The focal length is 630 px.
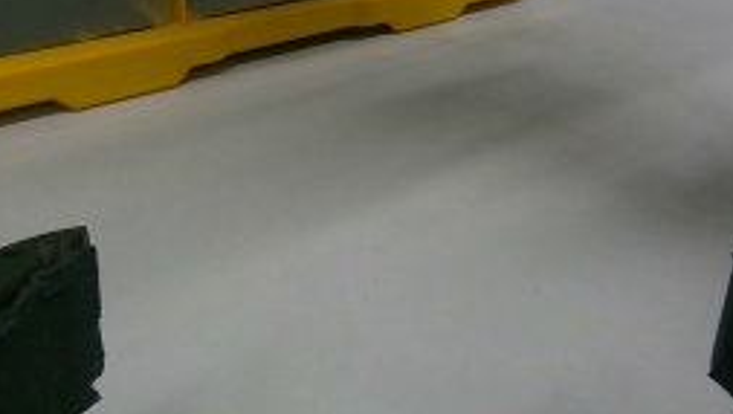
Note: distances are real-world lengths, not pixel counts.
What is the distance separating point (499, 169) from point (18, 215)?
0.188 meters

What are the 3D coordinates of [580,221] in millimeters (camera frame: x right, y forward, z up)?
(83, 246, -6)

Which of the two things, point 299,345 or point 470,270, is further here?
point 470,270

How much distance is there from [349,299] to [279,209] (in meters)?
0.052

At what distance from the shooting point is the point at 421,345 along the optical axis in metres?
0.189

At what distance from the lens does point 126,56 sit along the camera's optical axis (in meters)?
0.279

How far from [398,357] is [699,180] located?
0.174 m

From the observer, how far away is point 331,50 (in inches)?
13.84

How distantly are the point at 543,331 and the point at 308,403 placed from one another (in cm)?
7.8

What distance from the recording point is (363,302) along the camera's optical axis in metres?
0.201

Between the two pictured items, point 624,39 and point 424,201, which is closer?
point 424,201

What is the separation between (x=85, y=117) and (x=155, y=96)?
1.32 inches

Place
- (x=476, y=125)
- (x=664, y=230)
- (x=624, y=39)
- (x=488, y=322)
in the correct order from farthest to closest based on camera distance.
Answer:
(x=624, y=39) > (x=476, y=125) > (x=664, y=230) > (x=488, y=322)

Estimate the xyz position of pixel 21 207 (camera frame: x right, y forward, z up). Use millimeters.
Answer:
(-124, 222, 0)

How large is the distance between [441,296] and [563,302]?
4.1 cm

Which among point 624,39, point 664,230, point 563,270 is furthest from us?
point 624,39

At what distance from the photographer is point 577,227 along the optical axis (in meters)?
0.244

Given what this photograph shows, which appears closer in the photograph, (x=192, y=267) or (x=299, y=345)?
(x=299, y=345)

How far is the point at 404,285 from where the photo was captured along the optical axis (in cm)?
20.9

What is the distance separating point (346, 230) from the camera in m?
0.229

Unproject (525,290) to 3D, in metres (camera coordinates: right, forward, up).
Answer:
(0.054, 0.212, -0.028)

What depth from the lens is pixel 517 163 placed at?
0.906 ft

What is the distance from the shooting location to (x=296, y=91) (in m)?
0.311
